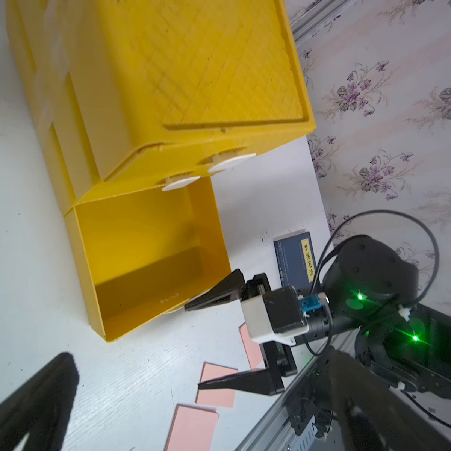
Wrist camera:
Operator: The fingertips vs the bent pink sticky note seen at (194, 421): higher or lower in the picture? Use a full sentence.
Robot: The fingertips are higher in the picture.
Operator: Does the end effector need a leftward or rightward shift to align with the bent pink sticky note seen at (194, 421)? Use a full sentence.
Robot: The side of the gripper that the bent pink sticky note seen at (194, 421) is on is the left.
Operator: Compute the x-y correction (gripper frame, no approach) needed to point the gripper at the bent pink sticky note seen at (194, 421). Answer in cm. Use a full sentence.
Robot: In the gripper's frame, pointing the fingers straight at the bent pink sticky note seen at (194, 421) calls for a shift of 2.1 cm left and 32.0 cm down.
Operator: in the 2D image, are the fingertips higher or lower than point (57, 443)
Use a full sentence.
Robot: In the 2D image, the fingertips appear higher than point (57, 443).
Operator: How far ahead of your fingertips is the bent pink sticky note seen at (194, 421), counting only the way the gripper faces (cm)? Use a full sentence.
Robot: For the fingertips to be even with the bent pink sticky note seen at (194, 421), the arm must advance 14.4 cm.
